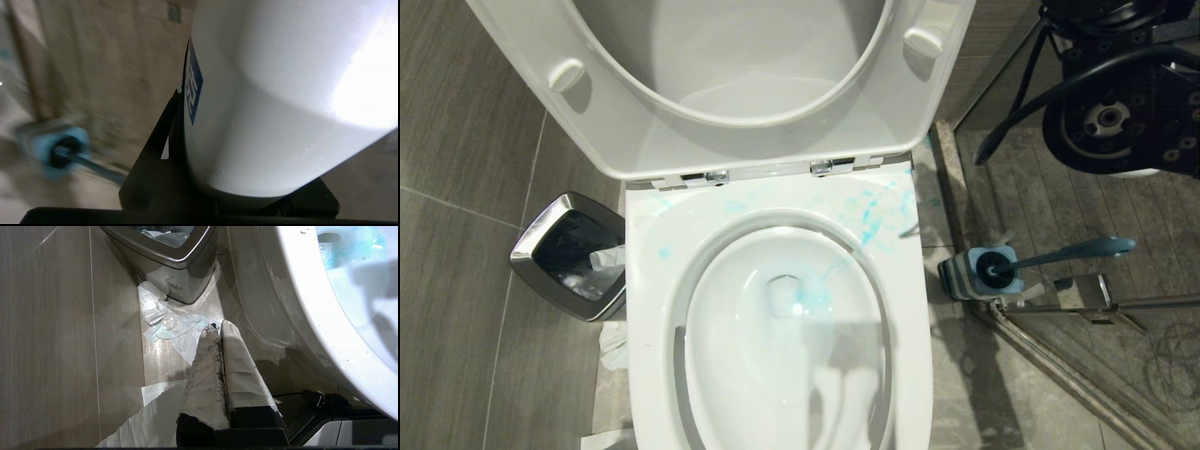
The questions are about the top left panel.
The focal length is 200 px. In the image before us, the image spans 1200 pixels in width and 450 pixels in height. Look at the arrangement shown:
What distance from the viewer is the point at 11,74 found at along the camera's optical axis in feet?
1.607

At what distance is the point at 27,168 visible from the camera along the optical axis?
20.81 inches

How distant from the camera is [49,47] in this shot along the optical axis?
51.7cm

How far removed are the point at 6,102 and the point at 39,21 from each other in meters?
0.217

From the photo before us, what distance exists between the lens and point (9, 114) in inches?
19.37

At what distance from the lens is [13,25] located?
0.464 meters

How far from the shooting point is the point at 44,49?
50.8 cm

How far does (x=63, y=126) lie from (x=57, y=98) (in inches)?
3.17

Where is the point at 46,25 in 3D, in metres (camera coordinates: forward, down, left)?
(0.511, -0.222, 0.400)

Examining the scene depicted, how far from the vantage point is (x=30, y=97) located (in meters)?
0.521

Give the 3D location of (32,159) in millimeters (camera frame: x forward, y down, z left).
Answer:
(483, 119, 413)

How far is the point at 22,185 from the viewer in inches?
20.55

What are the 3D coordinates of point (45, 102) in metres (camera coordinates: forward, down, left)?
(0.518, -0.023, 0.407)

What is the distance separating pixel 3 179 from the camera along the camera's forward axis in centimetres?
49.2

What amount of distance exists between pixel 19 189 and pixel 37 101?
0.775 ft
